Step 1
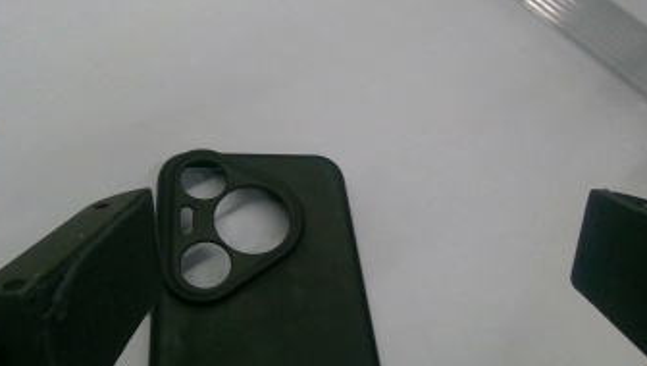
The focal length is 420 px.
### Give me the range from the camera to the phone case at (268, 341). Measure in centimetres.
Estimated at 14.0 centimetres.

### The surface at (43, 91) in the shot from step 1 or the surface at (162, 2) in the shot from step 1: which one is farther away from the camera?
The surface at (162, 2) in the shot from step 1, it's more distant.

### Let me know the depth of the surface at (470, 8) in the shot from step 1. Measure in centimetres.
Roughly 30.0 centimetres.

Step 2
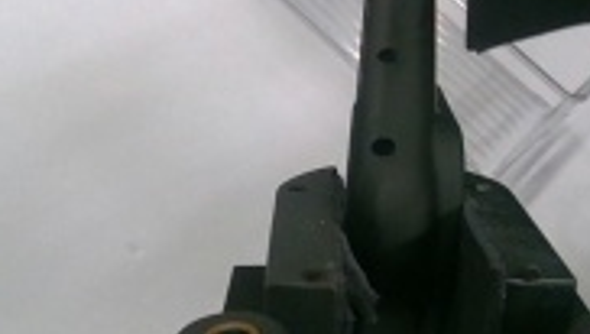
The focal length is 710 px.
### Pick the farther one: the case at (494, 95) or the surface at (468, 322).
I'd go with the case at (494, 95).

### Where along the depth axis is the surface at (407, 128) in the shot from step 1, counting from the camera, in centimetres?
22.4 centimetres.

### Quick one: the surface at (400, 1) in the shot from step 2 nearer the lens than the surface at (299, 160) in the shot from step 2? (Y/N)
Y.

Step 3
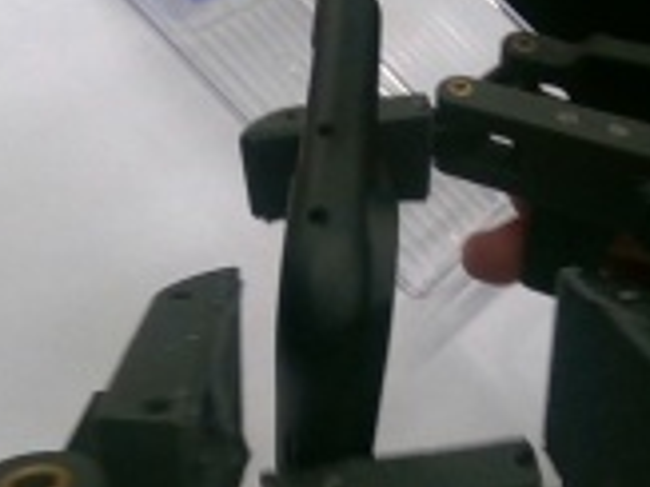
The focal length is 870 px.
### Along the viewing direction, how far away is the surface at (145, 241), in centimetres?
32.6 centimetres from the camera.

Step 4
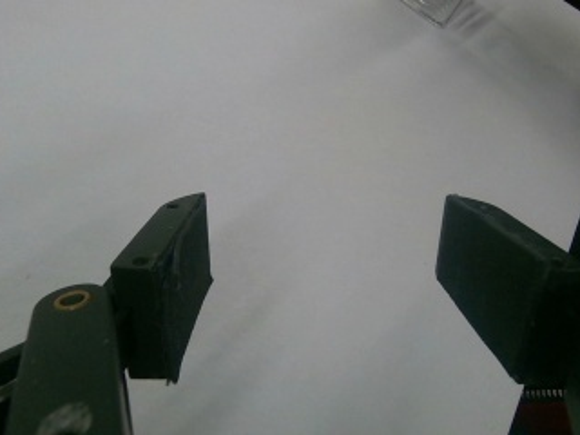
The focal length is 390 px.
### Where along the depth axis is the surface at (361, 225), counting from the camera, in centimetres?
About 20.4 centimetres.

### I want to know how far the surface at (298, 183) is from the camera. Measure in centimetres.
About 20.5 centimetres from the camera.

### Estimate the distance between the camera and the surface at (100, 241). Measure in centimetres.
The camera is 15.9 centimetres from the surface at (100, 241).

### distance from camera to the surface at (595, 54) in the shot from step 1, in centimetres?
It's 30.4 centimetres away.

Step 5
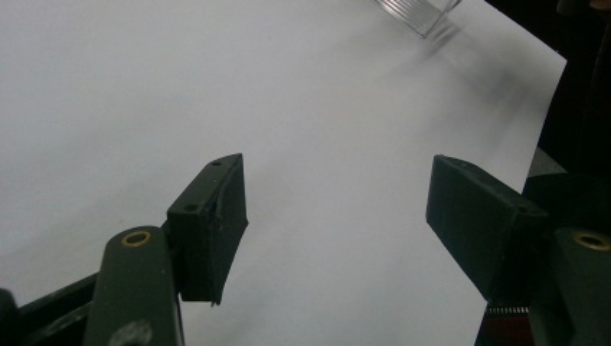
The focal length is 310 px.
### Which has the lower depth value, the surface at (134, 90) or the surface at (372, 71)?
The surface at (134, 90) sits closer.

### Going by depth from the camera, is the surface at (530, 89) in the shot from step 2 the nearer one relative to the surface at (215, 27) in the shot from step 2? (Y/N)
N.

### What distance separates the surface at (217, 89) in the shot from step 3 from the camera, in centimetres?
That's 38.7 centimetres.

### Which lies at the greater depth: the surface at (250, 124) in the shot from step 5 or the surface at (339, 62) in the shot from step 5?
The surface at (339, 62) in the shot from step 5 is the more distant one.

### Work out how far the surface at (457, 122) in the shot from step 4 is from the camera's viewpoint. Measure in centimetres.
27.7 centimetres from the camera.

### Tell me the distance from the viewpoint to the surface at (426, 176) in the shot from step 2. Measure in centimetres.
Somewhere near 8.7 centimetres.

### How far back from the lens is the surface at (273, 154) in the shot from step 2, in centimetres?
About 33.6 centimetres from the camera.

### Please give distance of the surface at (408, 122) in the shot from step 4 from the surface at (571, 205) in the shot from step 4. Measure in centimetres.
12.7 centimetres

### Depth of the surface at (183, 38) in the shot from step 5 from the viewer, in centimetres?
Around 23.2 centimetres.

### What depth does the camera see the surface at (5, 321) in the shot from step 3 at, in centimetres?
It's roughly 28.3 centimetres from the lens.

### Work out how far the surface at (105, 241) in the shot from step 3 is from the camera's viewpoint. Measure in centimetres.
Around 31.9 centimetres.

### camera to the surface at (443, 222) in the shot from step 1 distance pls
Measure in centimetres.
Approximately 19.7 centimetres.

